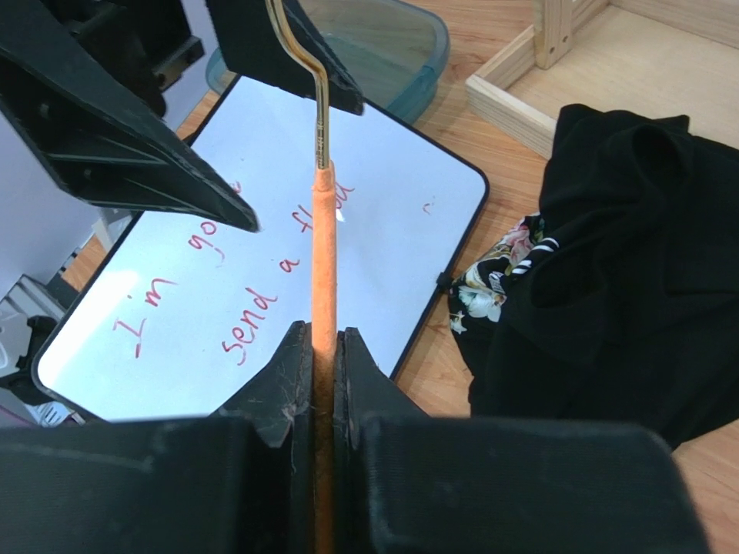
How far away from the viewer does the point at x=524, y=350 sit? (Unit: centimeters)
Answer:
42.8cm
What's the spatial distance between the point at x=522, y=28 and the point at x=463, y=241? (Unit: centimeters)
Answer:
35.7cm
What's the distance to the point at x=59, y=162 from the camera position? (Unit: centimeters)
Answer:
17.5cm
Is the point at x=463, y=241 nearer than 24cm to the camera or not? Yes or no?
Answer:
No
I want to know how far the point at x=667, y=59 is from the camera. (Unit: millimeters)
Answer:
593mm
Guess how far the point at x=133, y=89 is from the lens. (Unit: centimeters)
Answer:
19.8cm
